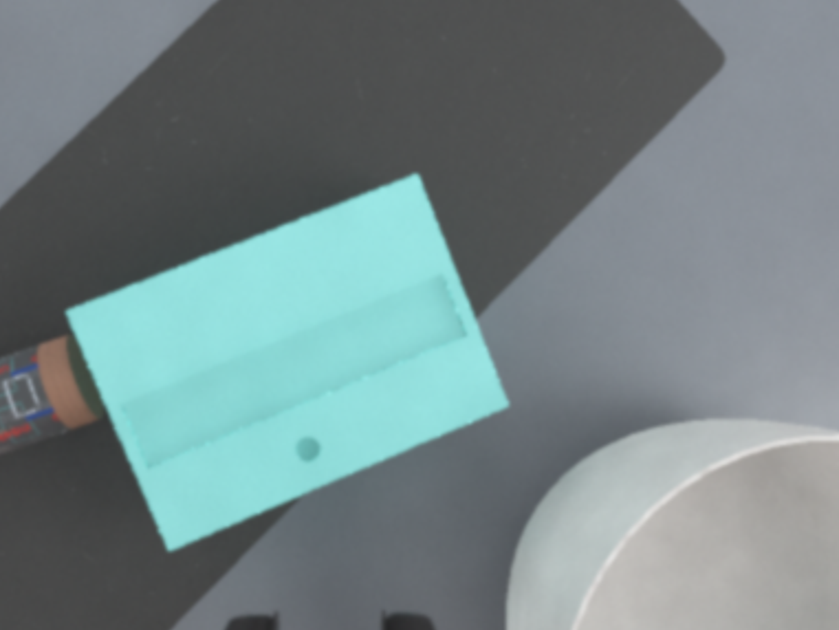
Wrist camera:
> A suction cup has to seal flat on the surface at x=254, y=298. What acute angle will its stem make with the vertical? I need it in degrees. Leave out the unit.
0
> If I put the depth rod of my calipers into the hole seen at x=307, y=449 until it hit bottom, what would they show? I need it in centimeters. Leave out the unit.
0.5
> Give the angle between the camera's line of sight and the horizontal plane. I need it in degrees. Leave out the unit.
81
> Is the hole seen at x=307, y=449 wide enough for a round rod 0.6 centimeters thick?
yes
